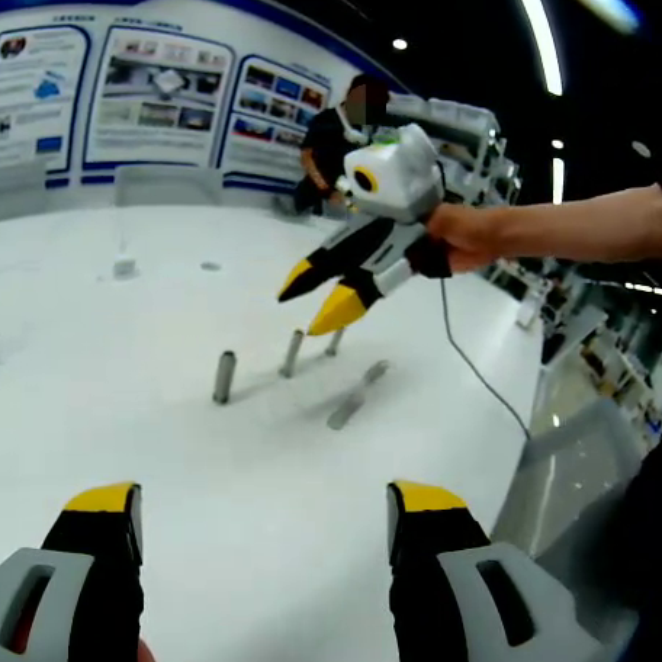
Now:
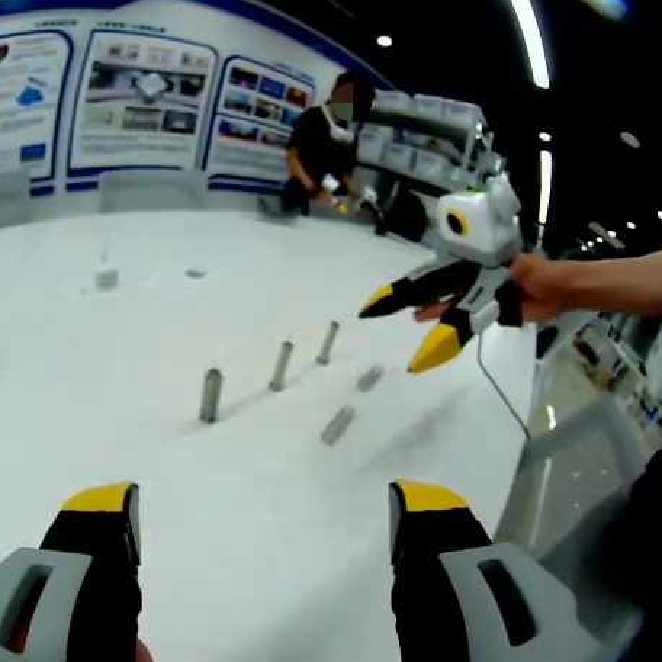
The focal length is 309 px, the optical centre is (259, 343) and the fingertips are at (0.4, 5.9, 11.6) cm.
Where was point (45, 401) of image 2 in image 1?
[61, 382]
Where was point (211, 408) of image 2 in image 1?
[224, 390]
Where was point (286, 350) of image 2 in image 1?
[297, 338]
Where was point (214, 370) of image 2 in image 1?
[228, 352]
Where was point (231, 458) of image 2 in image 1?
[240, 443]
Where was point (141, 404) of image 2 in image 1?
[155, 386]
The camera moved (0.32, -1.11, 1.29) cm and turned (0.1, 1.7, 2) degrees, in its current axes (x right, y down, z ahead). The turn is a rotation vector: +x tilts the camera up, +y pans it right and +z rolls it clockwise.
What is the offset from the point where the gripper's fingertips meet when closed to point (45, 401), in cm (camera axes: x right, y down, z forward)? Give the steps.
Same point in image 1: (61, 382)
Lens distortion: too large to triangulate
Estimated depth ~ 24.6 cm
Right of the camera ~ -20.9 cm
Down from the camera ~ 5.7 cm
Offset = (right, down, depth) - fingertips = (-20.9, 5.7, 24.6) - (0.4, 5.9, 11.6) = (-21.3, -0.2, 13.0) cm
Between the fingers? no
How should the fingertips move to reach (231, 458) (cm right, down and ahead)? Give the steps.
Same point in image 1: (240, 443)
Lens distortion: too large to triangulate
Estimated depth ~ 24.9 cm
Right of the camera ~ -2.3 cm
Down from the camera ~ 9.8 cm
Offset = (right, down, depth) - fingertips = (-2.3, 9.8, 24.9) - (0.4, 5.9, 11.6) = (-2.7, 3.9, 13.3) cm
Between the fingers? no
